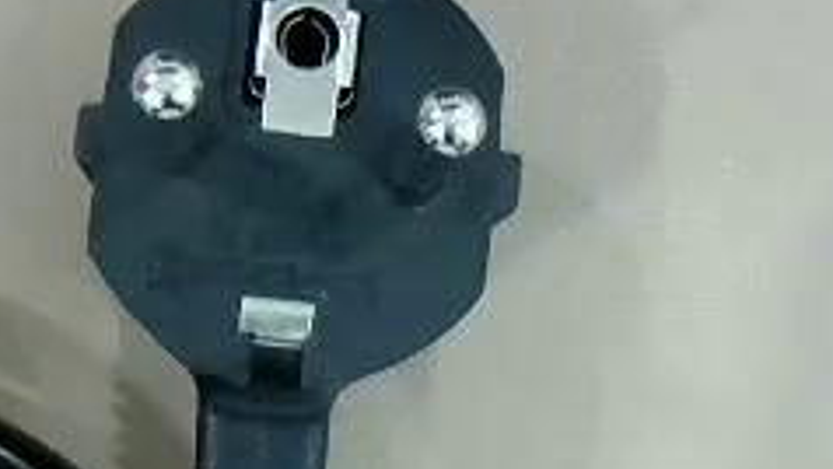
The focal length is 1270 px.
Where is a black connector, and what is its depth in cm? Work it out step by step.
Location: (299, 173)
Edges: (145, 325), (485, 259)
Size in pixels = √((485 − 145)² + (325 − 259)²) = 346 px
True size ≈ 2.9 cm
Depth = focal length × true size ÷ size in pixels = 1270 × 2.9 ÷ 346 = 10.6 cm
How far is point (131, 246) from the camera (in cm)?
9.9
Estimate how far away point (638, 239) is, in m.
0.14
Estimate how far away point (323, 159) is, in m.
0.10
